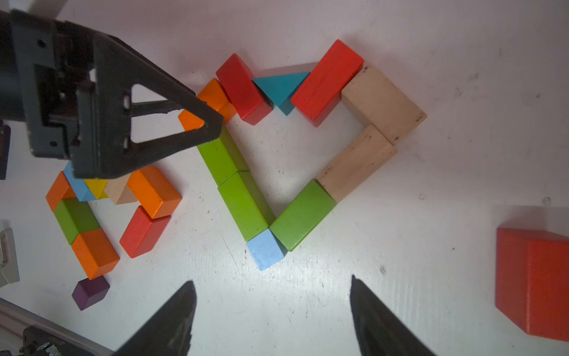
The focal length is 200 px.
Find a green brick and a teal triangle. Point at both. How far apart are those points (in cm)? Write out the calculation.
Green brick: pixel (313, 203), depth ≈ 18.2 cm
Teal triangle: pixel (279, 87), depth ≈ 18.9 cm
Gap in the image plane ≈ 10.6 cm
Depth gap = 18.9 - 18.2 = 0.7 cm
Straight-line distance = √(gap in the image plane² + depth gap²) = √(10.6² + 0.7²) = 10.6 cm
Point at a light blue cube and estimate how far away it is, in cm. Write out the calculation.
Position in the image: (267, 250)
Opposite edges: (257, 235), (275, 262)
Size in pixels = √((275 - 257)² + (262 - 235)²) = 32 px
Real size ≈ 3.1 cm
Depth = focal length × real size / size in pixels = 200 × 3.1 / 32 = 19.4 cm
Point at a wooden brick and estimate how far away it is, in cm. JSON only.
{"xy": [370, 151], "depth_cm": 16.5}
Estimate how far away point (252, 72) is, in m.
0.23
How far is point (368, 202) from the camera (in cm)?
19.3
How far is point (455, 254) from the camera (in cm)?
17.1
